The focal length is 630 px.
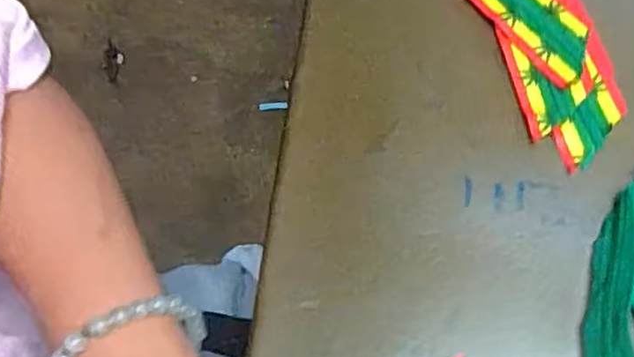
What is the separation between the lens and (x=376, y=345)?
315mm

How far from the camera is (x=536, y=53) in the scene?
0.365m

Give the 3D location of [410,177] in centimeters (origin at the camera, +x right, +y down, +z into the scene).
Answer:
(5.4, 0.0, 35.0)

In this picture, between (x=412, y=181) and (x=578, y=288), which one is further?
(x=412, y=181)

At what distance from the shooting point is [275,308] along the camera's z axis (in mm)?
330

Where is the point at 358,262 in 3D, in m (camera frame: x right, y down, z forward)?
(0.024, 0.045, 0.337)

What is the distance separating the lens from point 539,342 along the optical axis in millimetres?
298

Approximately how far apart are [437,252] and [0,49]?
0.229 metres

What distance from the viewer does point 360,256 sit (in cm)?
33.8

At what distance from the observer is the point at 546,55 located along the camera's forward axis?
0.363 metres

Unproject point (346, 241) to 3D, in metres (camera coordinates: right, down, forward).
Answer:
(0.018, 0.034, 0.342)

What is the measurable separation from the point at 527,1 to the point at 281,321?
0.244 metres

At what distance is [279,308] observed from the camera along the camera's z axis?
330mm

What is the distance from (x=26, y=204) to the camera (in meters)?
0.327

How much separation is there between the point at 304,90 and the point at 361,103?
0.034 meters

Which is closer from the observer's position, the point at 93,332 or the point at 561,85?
the point at 93,332

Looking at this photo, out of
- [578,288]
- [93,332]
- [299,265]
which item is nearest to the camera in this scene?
[93,332]

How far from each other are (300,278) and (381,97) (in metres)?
0.114

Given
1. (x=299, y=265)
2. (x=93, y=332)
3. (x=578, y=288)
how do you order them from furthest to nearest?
(x=299, y=265) > (x=578, y=288) > (x=93, y=332)

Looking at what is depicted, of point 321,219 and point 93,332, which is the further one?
point 321,219

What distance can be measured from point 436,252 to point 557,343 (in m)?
0.078

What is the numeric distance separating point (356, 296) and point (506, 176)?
0.348ft

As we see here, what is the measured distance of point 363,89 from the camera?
14.63 inches
